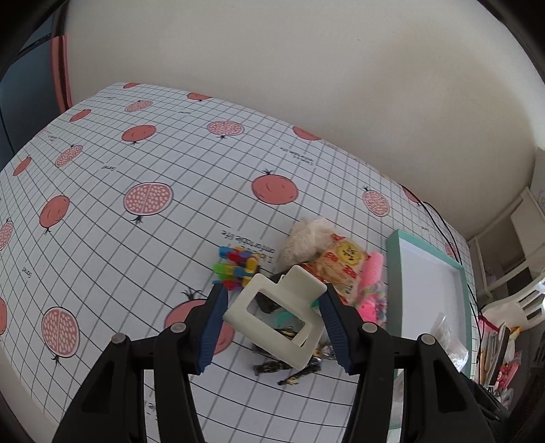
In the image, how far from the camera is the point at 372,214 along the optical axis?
1.104ft

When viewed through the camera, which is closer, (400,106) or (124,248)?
(124,248)

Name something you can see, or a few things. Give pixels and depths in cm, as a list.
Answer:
- snack packet (342, 268): 18.9 cm
- tabletop (136, 239): 21.1 cm

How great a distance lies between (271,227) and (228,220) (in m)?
0.056

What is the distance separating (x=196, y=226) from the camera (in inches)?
9.50

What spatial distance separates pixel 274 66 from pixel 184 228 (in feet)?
1.469

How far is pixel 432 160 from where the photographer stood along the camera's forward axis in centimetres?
40.0

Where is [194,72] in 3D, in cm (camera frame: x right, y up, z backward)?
(-22.7, 47.7, -44.9)

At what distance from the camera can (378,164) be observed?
48.3 cm

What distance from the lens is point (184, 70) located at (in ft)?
1.469

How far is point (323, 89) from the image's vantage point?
40.0 centimetres

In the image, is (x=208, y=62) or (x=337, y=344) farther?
(x=208, y=62)

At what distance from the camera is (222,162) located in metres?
0.310

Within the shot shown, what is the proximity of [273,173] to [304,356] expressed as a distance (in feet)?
0.917

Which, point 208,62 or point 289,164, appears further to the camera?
point 208,62

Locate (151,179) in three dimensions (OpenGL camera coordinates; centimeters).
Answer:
(-17.5, 8.0, -26.0)

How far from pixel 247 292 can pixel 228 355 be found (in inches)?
4.51

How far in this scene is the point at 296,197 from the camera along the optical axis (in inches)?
12.10
